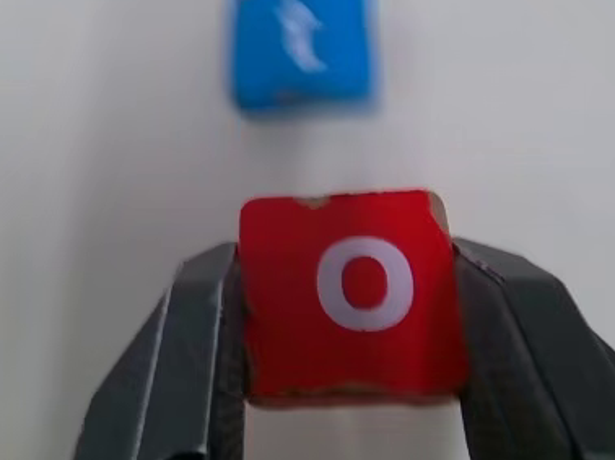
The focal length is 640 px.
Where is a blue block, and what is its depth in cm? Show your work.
Position in the image: (300, 34)
Edge pixels: (233, 46), (369, 34)
Size in the image = √((369 − 233)² + (46 − 34)²) = 137 px
Physical size ≈ 2.8 cm
Distance = focal length × physical size ÷ size in the image = 640 × 2.8 ÷ 137 = 13.1 cm
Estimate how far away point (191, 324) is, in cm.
7.5
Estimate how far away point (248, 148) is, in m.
0.140
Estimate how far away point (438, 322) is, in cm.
8.9
